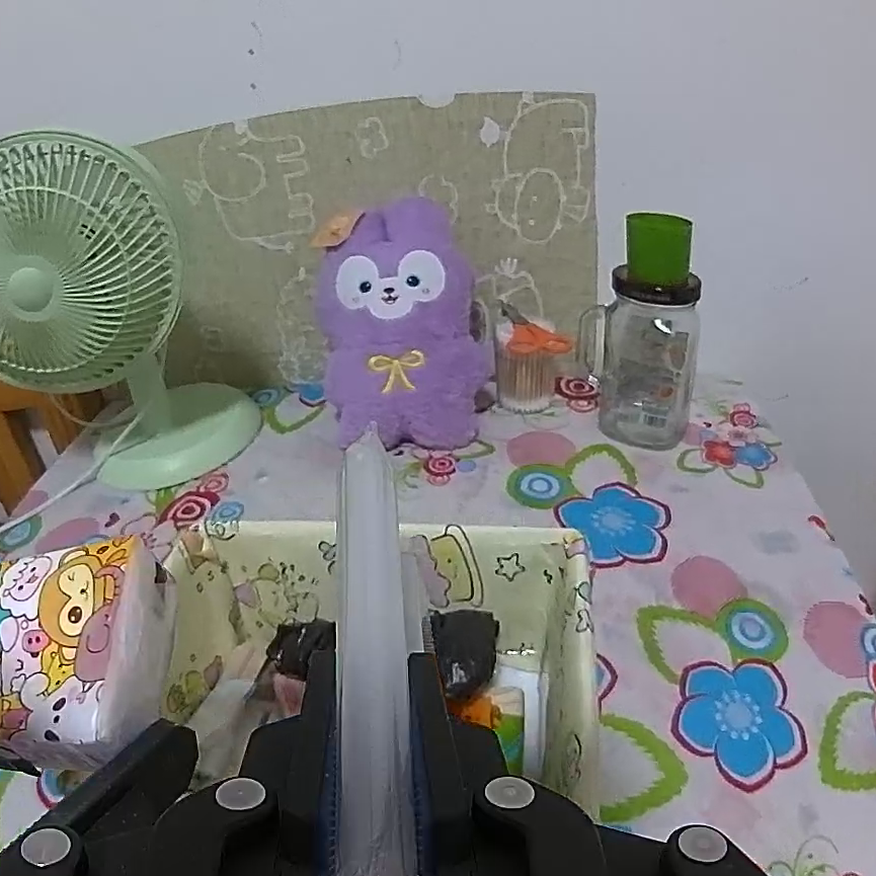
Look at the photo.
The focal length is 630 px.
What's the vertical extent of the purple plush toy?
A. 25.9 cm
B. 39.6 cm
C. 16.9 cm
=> C. 16.9 cm
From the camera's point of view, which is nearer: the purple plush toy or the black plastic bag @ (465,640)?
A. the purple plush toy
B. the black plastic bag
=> B. the black plastic bag
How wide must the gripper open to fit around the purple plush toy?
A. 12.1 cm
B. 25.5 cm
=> A. 12.1 cm
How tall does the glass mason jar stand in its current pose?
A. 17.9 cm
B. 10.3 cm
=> A. 17.9 cm
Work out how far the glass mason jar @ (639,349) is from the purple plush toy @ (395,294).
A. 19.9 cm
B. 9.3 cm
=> A. 19.9 cm
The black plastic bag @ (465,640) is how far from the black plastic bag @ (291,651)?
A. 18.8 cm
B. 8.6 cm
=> B. 8.6 cm
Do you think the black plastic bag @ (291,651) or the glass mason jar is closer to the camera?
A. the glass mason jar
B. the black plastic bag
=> B. the black plastic bag
